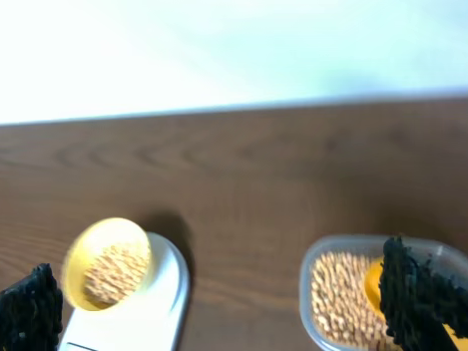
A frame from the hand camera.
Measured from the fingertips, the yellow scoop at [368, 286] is 30.5 cm away.
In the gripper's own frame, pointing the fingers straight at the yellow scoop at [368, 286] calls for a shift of 16.6 cm to the right and 17.8 cm down.
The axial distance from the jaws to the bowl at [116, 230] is 28.9 cm.
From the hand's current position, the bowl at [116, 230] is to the left.
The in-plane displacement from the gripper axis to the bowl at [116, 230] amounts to 12.4 cm to the left and 18.4 cm down.
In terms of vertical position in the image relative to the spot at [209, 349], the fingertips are further up.
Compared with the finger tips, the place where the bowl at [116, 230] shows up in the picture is higher.
